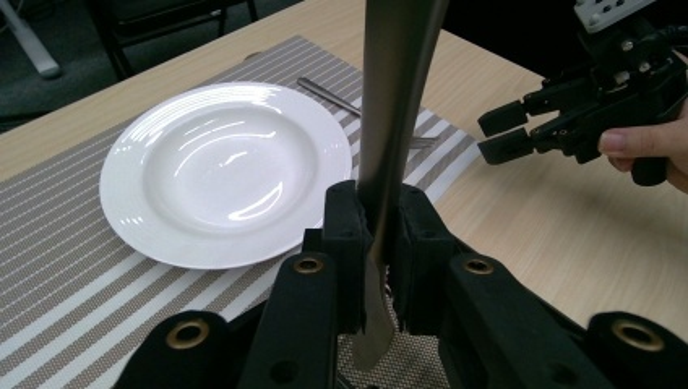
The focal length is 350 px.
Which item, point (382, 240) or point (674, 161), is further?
point (674, 161)

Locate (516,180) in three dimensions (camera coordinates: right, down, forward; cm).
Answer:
(17.6, -1.4, 35.8)

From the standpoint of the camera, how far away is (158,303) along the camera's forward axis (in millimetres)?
265

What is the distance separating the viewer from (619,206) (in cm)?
34.5

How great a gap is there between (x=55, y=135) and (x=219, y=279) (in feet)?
0.820

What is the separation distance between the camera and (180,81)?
0.422 m

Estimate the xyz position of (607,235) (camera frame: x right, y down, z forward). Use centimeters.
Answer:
(24.4, 3.8, 32.4)

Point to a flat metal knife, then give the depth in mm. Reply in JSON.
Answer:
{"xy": [396, 80], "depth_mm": 65}

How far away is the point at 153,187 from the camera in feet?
0.995

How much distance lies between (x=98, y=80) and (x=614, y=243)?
1.668 m

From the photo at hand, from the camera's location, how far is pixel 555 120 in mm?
272

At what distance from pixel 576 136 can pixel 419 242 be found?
0.789 feet

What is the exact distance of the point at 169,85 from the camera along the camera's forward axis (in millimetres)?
417

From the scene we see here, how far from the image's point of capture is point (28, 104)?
49.76 inches

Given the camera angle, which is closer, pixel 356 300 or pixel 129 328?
pixel 356 300

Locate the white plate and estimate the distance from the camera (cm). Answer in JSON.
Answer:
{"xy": [219, 161], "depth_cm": 34.0}

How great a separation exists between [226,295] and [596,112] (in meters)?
0.303

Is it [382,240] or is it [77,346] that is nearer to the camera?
[382,240]

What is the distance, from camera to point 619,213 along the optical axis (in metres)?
0.339
